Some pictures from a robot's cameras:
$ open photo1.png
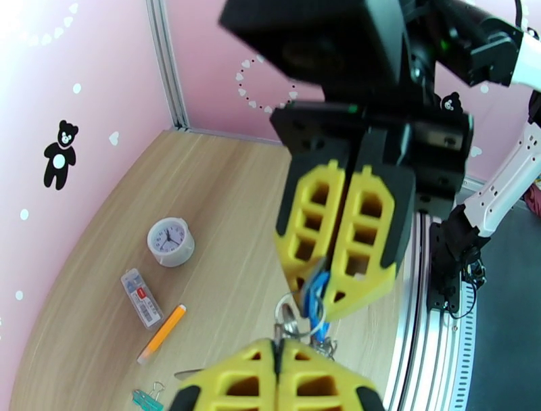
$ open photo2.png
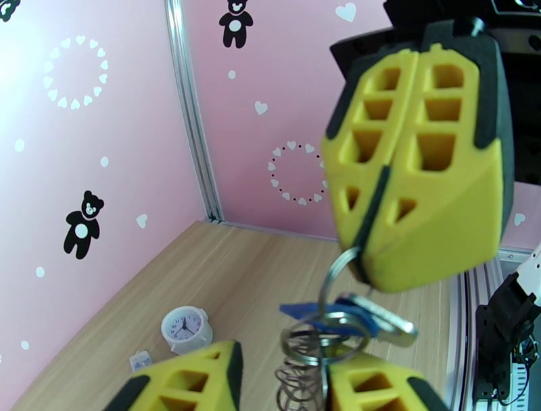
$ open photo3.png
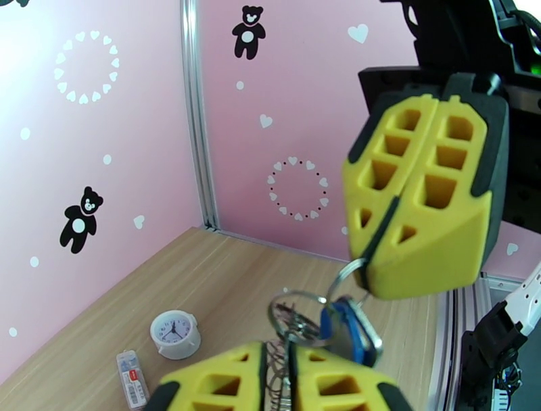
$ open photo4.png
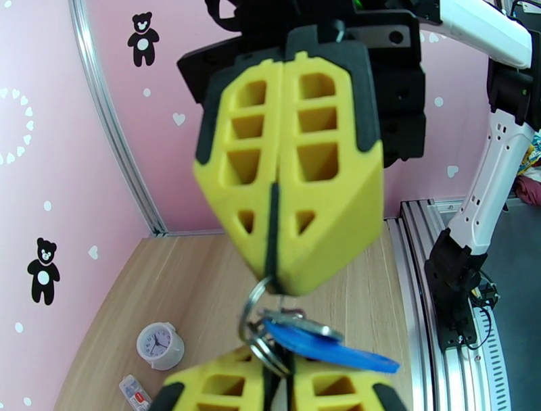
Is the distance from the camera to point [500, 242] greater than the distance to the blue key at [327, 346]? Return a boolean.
true
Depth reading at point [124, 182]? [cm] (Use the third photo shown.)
60.1 centimeters
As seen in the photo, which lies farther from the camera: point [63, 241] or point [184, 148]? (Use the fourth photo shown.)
point [184, 148]
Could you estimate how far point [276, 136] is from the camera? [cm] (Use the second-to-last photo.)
68.6 centimeters
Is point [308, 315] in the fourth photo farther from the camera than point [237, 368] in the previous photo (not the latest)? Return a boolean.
true
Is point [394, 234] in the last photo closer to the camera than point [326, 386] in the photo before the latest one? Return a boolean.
false
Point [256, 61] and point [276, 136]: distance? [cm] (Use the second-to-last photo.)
20.0 centimeters
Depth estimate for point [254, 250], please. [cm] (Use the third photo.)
71.1 centimeters
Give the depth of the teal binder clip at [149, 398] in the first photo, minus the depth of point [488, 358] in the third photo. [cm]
8.5 centimeters
